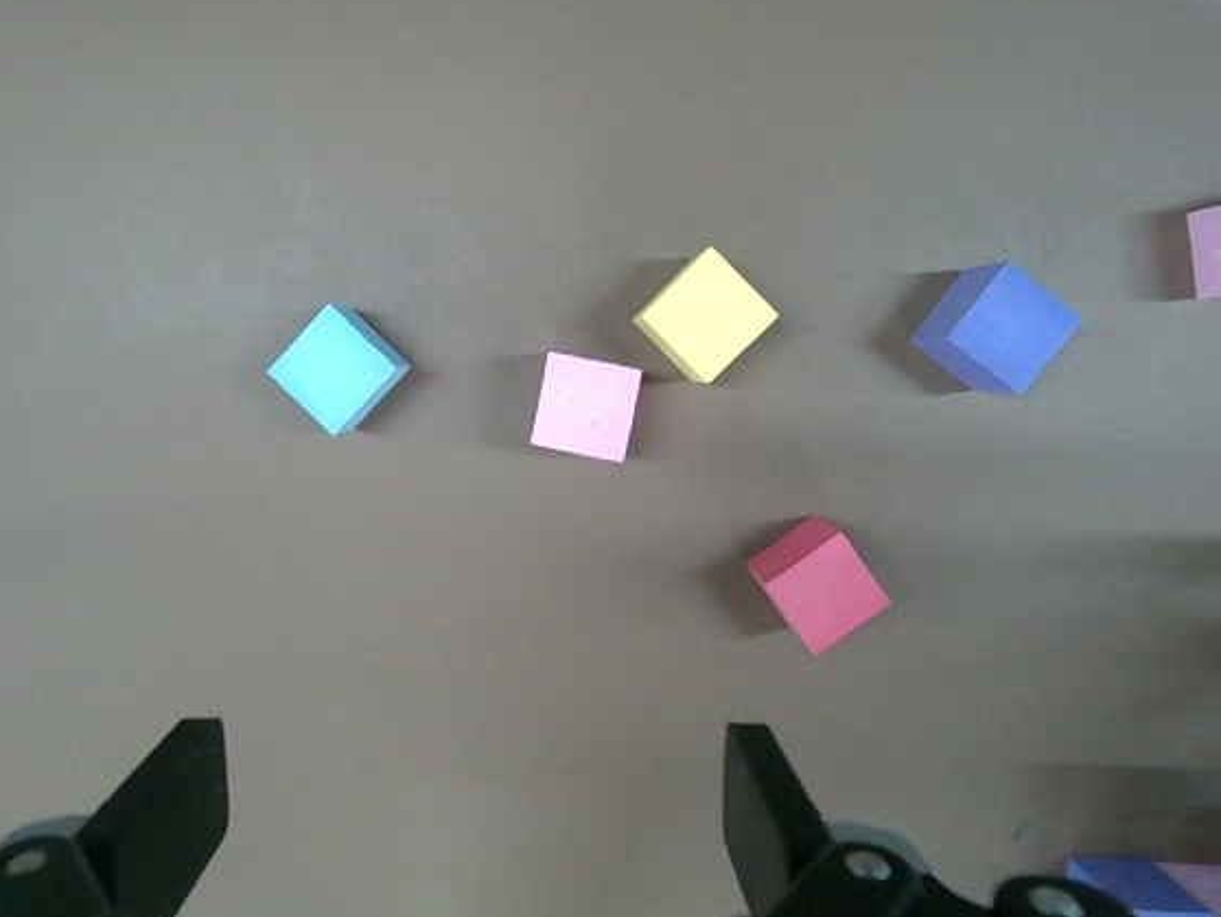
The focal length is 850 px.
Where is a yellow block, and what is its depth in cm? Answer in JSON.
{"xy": [707, 316], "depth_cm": 52.4}
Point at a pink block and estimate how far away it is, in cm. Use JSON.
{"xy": [587, 408], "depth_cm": 53.5}
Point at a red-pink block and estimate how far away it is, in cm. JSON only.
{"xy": [810, 572], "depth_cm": 54.5}
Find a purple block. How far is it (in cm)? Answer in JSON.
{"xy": [1169, 913], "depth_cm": 56.5}
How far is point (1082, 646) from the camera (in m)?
0.606
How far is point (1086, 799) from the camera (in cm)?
61.9
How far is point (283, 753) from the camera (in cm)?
63.4
